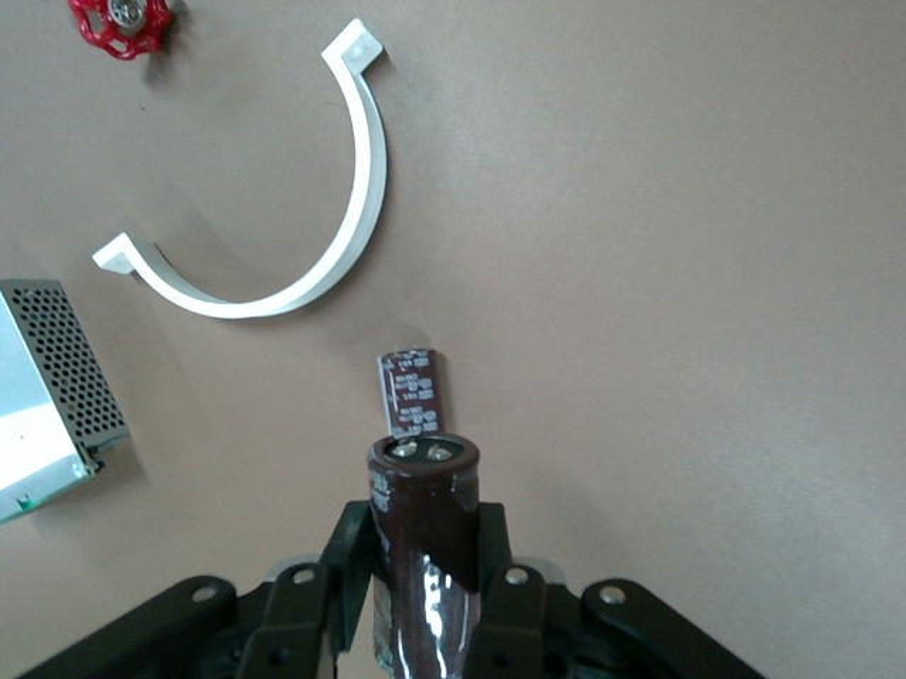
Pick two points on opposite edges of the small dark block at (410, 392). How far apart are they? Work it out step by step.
True span ~ 2.7 cm
Edges: (383, 396), (436, 389)
Span in the image = sqrt((436 - 383)**2 + (396 - 389)**2) = 53 px
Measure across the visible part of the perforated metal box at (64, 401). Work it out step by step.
True span ~ 12.4 cm
Edges: (64, 290), (64, 490)
Span in the image = 490 - 290 = 200 px
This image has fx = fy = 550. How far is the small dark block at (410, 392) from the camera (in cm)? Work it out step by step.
Distance from the camera = focal length * true span / span in the image = 550 * 2.7 / 53 = 28.0 cm
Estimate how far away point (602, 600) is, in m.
0.108
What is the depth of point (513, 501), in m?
0.294
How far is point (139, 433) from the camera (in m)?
0.340
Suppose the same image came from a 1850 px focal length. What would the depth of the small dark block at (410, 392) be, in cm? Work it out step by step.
Distance from the camera = focal length * true span / span in the image = 1850 * 2.7 / 53 = 94.2 cm
